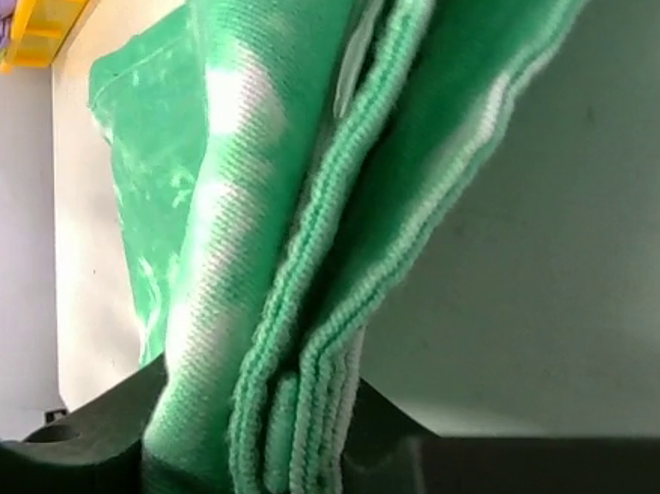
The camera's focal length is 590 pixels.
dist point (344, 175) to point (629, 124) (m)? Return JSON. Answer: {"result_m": 0.084}
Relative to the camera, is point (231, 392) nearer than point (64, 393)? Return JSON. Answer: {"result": true}
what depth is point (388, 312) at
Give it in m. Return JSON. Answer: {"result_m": 0.199}
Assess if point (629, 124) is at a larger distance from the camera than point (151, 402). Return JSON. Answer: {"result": true}
